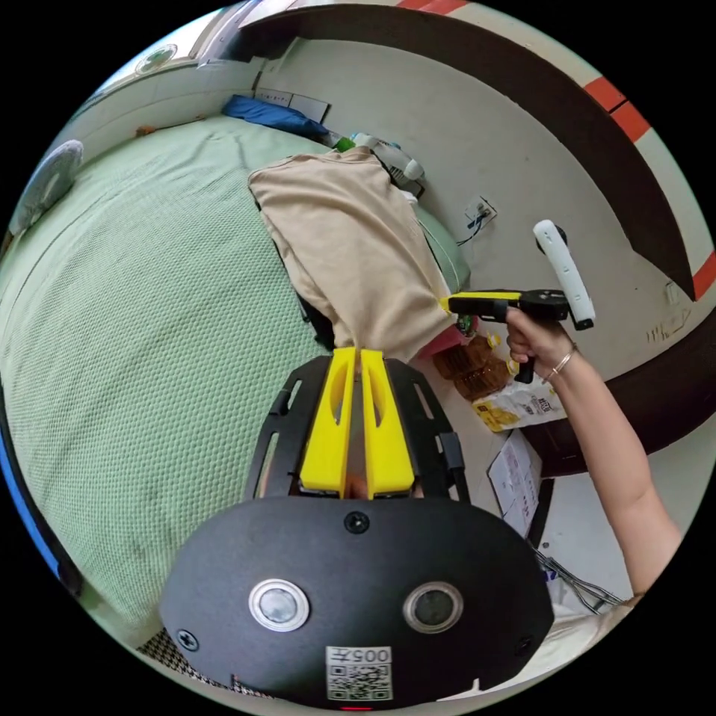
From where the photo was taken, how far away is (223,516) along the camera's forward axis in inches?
1.67

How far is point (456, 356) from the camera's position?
1031mm

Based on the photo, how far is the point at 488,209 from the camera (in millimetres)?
598

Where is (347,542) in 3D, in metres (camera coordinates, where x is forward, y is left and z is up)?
(0.041, 0.003, -0.047)

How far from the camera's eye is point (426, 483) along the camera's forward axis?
0.061 m

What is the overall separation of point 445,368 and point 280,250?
1.033 m

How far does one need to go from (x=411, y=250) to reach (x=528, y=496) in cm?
191.6

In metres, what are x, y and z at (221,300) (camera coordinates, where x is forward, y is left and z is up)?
(0.247, 0.187, 0.080)

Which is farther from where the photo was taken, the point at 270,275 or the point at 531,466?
the point at 531,466

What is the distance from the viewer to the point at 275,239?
11.86 inches

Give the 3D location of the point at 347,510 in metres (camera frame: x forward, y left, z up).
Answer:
(0.048, 0.003, -0.041)

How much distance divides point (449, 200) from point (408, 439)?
0.968 metres

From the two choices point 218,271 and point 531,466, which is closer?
point 218,271

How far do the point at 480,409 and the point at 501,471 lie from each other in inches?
18.73

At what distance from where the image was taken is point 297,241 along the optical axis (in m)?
0.266

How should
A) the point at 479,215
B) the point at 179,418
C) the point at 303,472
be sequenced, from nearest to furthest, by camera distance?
the point at 303,472
the point at 179,418
the point at 479,215

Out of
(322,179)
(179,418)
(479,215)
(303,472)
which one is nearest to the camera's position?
(303,472)

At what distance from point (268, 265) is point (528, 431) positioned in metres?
1.910

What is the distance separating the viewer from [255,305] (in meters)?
0.270

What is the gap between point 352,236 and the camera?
0.259 meters

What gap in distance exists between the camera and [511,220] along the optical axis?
0.565 metres

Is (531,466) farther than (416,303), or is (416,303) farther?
(531,466)

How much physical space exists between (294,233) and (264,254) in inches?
2.83
